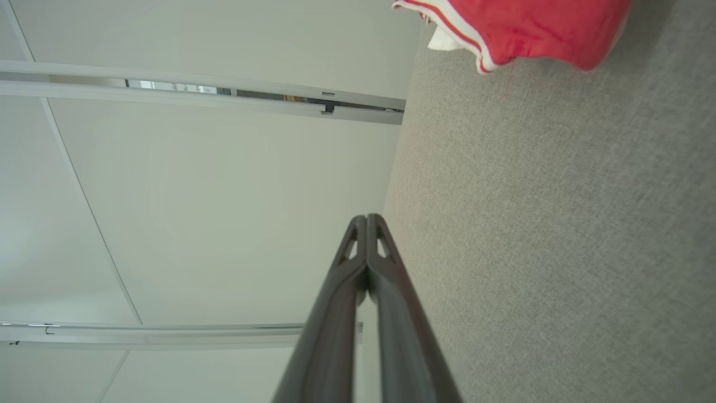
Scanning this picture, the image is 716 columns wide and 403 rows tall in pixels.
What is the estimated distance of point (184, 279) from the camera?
3.473ft

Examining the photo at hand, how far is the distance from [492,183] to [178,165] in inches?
34.96

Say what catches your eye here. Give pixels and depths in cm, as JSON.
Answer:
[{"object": "garment", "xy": [531, 28], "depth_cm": 12.4}]

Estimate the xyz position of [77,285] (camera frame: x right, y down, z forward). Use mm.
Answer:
(-1075, 330, 1019)

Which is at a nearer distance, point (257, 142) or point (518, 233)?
point (518, 233)

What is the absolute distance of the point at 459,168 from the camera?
0.259 meters

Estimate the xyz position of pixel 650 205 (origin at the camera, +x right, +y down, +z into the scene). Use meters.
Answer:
(0.133, 0.002, 0.118)

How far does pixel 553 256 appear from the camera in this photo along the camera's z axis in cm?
16.4

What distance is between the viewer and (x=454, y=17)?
0.573ft

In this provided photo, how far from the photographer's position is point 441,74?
1.013 ft

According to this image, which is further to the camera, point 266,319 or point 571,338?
point 266,319

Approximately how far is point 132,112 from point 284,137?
0.407m

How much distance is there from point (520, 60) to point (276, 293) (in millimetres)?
1183

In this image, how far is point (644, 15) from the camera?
0.380 feet

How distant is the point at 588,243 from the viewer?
145 mm

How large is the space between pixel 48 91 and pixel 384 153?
931mm

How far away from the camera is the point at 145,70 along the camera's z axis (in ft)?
2.263

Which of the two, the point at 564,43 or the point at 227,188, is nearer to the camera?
the point at 564,43
